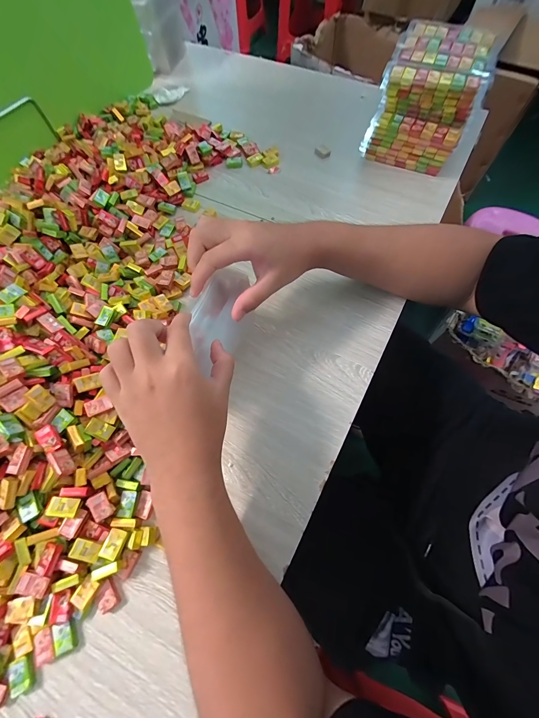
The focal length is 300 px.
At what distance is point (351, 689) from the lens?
41.5cm

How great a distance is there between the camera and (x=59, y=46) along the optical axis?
72.0 cm

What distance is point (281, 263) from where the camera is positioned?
309 mm

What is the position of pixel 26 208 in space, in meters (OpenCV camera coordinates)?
(-0.338, -0.209, 0.422)

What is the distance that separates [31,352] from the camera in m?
0.334

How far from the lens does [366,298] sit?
415 millimetres

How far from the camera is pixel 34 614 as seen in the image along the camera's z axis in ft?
0.932

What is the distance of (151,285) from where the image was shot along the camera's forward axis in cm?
41.5

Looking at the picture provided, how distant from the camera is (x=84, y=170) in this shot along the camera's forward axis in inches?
18.33

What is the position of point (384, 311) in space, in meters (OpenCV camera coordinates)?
(0.154, -0.063, 0.408)

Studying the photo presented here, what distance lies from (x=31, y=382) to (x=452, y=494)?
0.555m

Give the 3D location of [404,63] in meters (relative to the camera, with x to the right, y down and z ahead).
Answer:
(0.203, -0.445, 0.458)

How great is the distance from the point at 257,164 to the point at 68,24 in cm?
58.6

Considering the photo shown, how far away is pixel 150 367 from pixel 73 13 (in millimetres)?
896

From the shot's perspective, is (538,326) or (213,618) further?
(538,326)

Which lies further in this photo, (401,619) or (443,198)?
(443,198)

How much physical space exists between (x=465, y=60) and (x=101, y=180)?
0.553 m

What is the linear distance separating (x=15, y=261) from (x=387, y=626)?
0.697 meters

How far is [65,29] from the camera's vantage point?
2.224 ft

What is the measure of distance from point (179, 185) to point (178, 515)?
49.7 cm

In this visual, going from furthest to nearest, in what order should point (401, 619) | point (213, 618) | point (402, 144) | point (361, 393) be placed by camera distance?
point (402, 144), point (401, 619), point (361, 393), point (213, 618)

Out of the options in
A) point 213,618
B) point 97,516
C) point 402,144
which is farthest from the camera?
point 402,144

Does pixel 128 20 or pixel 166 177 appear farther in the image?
pixel 128 20
